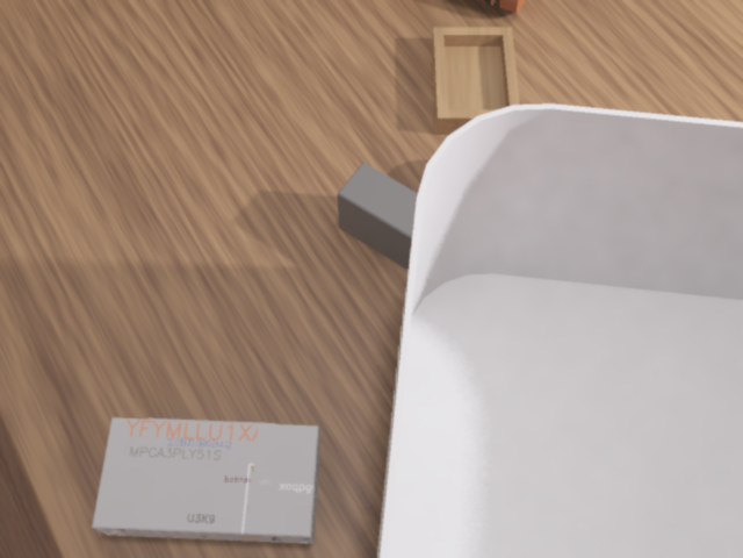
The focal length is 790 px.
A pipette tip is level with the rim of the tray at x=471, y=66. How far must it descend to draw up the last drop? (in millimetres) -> Approximately 14 millimetres.
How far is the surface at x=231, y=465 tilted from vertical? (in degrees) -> Approximately 90°.
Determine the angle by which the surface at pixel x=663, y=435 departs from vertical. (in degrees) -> Approximately 90°.
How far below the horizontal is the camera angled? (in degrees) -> Approximately 65°.
